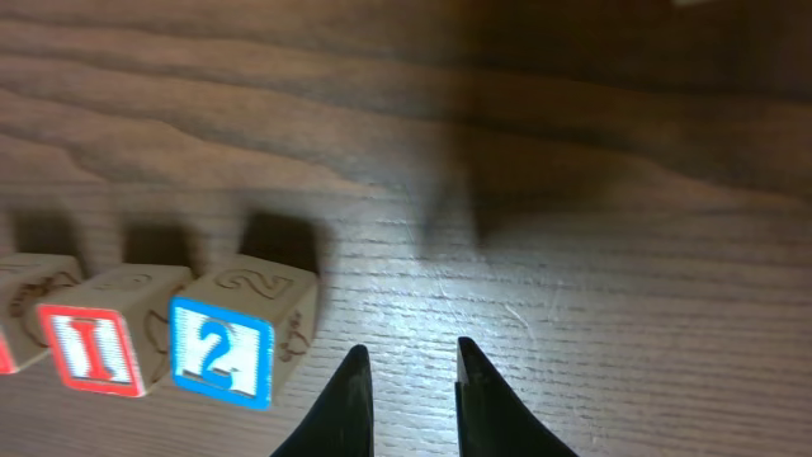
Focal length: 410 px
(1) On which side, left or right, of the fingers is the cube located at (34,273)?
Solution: Left, judging by the image.
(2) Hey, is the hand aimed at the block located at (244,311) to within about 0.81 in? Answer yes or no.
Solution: no
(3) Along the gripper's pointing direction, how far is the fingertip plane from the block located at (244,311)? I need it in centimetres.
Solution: Around 1.4 cm to go.
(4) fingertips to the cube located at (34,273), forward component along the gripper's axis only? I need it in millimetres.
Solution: 45 mm from the fingertips.
